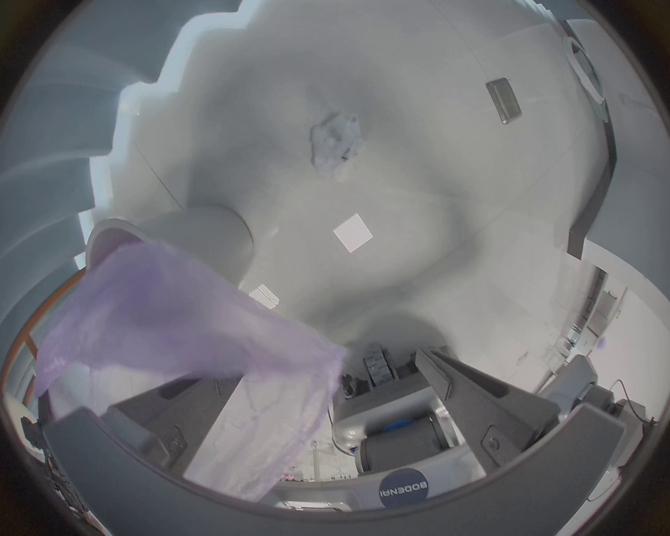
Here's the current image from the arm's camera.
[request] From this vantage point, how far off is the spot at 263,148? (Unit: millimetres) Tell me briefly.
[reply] 293 mm.
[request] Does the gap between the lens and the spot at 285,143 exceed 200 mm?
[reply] yes
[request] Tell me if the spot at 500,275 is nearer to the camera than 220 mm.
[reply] no
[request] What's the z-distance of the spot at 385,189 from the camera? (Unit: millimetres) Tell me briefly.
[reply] It's about 350 mm away.
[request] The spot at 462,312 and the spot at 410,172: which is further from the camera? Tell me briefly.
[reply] The spot at 462,312 is further.
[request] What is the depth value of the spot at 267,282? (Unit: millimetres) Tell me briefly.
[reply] The camera is 418 mm from the spot at 267,282.
